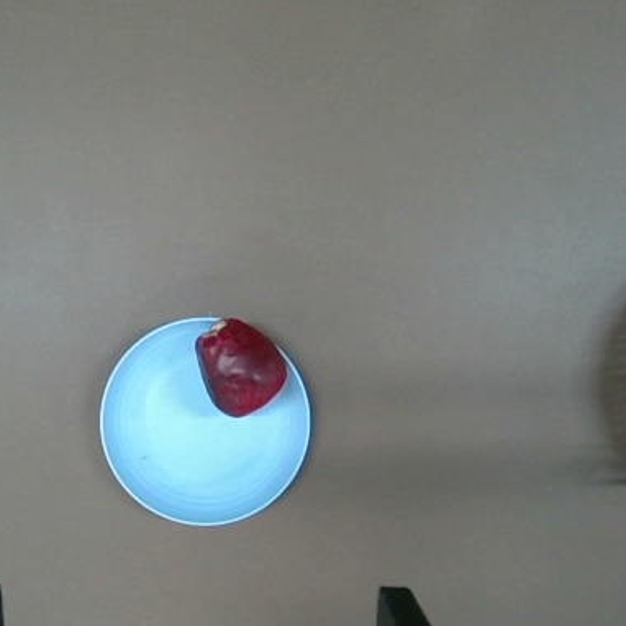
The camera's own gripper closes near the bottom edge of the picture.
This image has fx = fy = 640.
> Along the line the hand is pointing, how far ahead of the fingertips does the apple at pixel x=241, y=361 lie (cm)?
Close to 37.5 cm.
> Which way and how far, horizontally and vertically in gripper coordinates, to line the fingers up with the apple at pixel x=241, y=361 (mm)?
It's 20 mm to the right and 49 mm up in the gripper's frame.
